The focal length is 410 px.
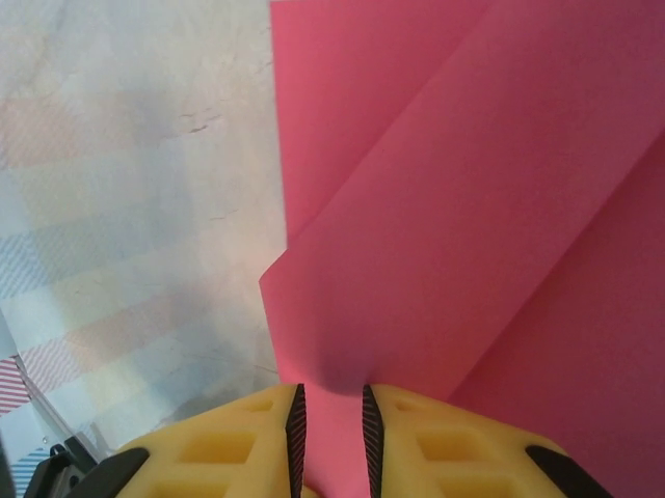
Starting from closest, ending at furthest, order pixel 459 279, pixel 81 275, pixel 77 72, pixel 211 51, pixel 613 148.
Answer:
pixel 613 148 < pixel 459 279 < pixel 211 51 < pixel 77 72 < pixel 81 275

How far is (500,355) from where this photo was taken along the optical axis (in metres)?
0.078

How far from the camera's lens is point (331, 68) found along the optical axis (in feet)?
0.272

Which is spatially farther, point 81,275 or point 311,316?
point 81,275

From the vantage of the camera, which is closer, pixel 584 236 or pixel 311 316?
pixel 584 236

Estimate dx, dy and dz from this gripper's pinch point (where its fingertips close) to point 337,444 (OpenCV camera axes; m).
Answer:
(0.001, 0.023, 0.029)

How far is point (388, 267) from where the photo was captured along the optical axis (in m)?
0.088

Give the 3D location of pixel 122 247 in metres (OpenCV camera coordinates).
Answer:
(-0.094, -0.001, 0.187)

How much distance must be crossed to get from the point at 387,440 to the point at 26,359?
616 millimetres

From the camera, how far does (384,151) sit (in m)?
0.080

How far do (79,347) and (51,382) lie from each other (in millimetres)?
199

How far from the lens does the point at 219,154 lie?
0.116m

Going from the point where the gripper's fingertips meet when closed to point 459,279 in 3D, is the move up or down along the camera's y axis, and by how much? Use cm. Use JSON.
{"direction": "up", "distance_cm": 3.0}

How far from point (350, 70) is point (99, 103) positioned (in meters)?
0.121

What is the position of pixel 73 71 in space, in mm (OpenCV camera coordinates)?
(-101, -72, 161)

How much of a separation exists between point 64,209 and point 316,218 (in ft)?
0.626

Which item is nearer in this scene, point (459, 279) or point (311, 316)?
point (459, 279)

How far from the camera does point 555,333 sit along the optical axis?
0.070 meters

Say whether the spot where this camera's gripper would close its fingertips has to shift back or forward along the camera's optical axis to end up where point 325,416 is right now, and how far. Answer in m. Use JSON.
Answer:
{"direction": "forward", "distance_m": 0.028}

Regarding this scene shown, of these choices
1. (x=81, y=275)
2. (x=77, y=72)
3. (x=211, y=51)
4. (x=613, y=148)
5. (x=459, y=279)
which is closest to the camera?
(x=613, y=148)

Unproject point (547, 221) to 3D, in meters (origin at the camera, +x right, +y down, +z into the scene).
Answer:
(0.035, -0.005, 0.064)

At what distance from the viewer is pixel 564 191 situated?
6.1cm

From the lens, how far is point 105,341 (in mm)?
256

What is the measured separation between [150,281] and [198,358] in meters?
0.040

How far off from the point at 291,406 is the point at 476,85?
0.065 meters

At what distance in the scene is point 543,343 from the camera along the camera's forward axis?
0.235 feet

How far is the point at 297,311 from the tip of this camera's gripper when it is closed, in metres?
0.029
